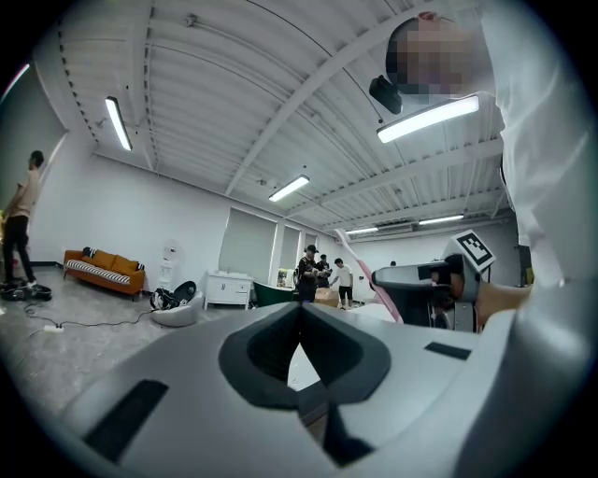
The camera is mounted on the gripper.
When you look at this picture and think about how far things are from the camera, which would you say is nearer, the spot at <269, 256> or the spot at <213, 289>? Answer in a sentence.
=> Out of the spot at <269, 256> and the spot at <213, 289>, closest to the camera is the spot at <213, 289>.
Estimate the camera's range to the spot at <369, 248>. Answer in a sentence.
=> The range from the camera to the spot at <369, 248> is 4.81 m.
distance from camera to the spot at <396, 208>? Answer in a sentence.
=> The z-distance from the camera to the spot at <396, 208> is 3.35 m.
